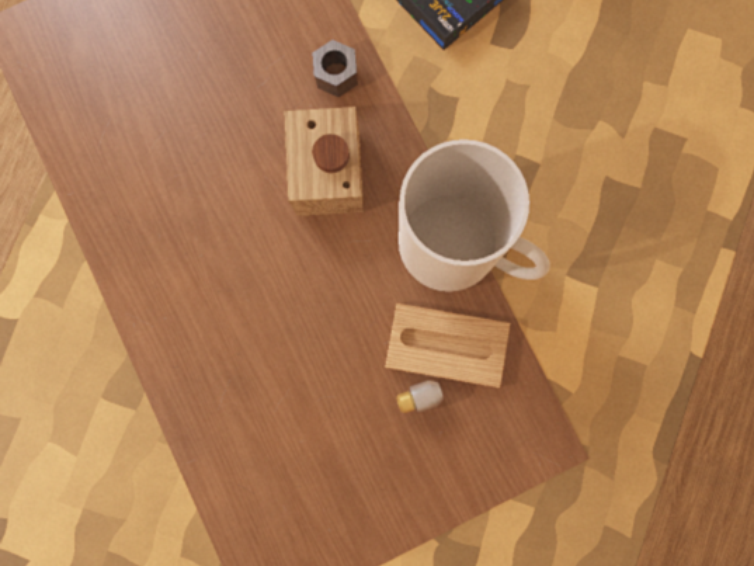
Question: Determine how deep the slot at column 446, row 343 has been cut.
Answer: About 0.008 meters.

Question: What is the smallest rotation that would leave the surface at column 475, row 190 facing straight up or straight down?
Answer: About 90 degrees.

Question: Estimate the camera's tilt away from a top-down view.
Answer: About 11 degrees.

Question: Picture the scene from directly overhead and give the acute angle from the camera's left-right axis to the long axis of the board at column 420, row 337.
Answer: About 10 degrees.

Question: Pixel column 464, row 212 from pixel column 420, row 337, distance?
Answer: About 0.122 meters.

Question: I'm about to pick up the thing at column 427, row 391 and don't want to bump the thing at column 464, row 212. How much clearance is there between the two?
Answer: About 0.082 meters.

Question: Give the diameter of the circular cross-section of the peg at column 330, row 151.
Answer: About 0.031 meters.

